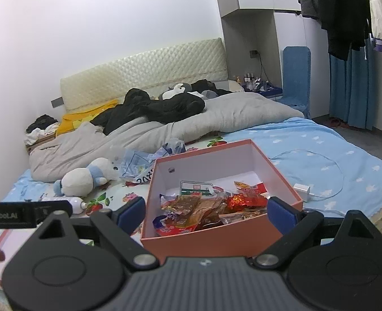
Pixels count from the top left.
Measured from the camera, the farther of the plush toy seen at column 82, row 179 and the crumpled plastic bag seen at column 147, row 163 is the crumpled plastic bag.
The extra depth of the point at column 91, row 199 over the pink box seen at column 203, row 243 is 37.5 centimeters.
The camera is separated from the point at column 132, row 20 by 183.8 centimeters.
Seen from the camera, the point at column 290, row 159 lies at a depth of 68.8 centimeters.
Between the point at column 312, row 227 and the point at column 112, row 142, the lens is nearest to the point at column 312, row 227.
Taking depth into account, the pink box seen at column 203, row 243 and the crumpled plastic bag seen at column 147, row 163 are 51.6 centimeters apart.
